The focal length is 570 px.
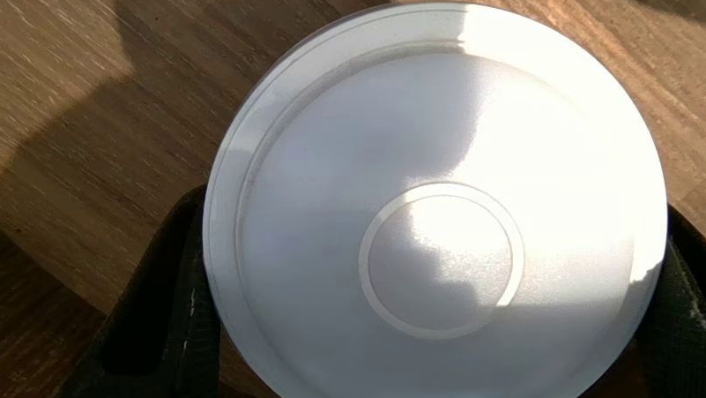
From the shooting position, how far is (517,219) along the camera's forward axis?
0.087 m

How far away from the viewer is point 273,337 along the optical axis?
0.297 ft

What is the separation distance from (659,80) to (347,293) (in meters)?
0.097

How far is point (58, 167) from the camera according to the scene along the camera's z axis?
157mm

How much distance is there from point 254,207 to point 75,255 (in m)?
0.106

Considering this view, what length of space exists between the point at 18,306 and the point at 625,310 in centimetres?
14.9

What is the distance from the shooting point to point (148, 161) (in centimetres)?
15.4

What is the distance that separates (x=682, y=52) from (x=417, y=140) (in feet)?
0.289

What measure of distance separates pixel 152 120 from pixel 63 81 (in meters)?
0.025

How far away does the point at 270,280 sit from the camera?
0.089m

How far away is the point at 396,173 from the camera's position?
8.5 cm

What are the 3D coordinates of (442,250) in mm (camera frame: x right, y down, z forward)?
(13, 8, 87)

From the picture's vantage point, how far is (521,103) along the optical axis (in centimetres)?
8.3

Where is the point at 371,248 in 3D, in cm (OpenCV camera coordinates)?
(0.3, 0.8, 8.7)

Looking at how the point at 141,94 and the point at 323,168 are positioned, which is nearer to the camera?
the point at 323,168

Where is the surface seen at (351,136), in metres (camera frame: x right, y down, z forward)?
(0.000, -0.009, 0.084)

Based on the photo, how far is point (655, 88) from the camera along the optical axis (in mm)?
138

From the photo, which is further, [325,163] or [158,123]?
[158,123]

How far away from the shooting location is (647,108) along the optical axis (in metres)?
0.140

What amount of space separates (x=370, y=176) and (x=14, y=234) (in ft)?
0.429
